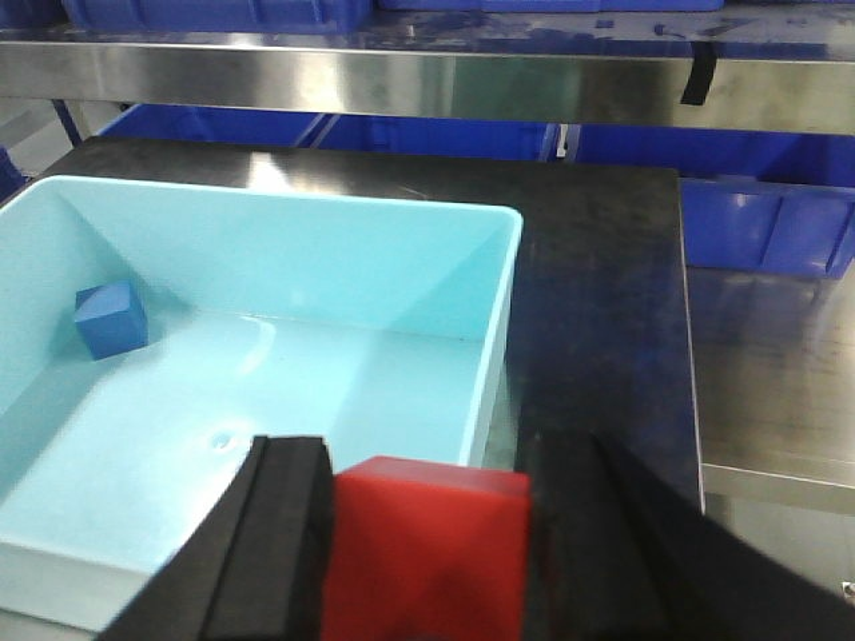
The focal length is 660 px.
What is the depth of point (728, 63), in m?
0.514
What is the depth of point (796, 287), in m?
1.090
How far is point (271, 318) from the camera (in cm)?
46.8
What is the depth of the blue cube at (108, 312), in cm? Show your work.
True span: about 4.6 cm
Opposite edges: (101, 286), (120, 353)
Span in pixels = sqrt((120 - 101)^2 + (353 - 286)^2) = 70 px
Distance = focal length * true span / span in pixels = 660 * 4.6 / 70 = 43.4 cm
